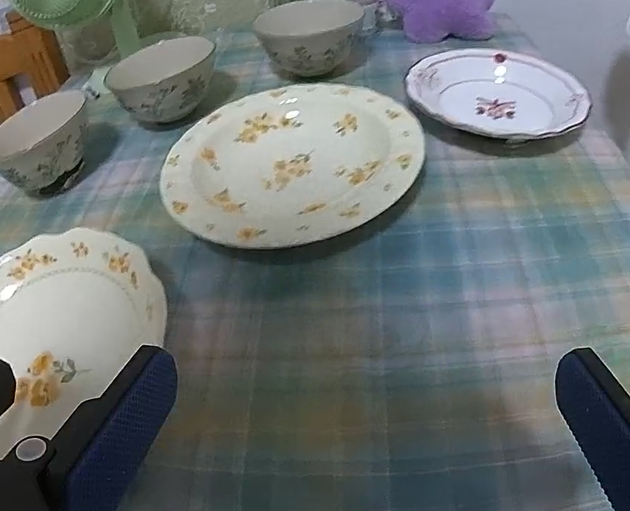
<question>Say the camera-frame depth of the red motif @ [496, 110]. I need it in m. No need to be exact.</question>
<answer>The camera is 0.40 metres from the red motif @ [496, 110].</answer>
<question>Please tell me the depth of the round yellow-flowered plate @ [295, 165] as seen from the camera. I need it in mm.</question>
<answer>Approximately 377 millimetres.</answer>
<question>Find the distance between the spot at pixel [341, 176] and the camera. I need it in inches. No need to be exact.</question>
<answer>The camera is 14 inches from the spot at pixel [341, 176].</answer>
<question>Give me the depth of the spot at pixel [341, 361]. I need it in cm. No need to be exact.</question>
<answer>Depth: 26 centimetres.</answer>
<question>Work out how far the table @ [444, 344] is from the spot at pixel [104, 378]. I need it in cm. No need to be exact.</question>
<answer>It's about 21 centimetres.</answer>
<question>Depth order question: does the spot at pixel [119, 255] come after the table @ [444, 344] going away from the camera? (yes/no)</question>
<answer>Yes.</answer>
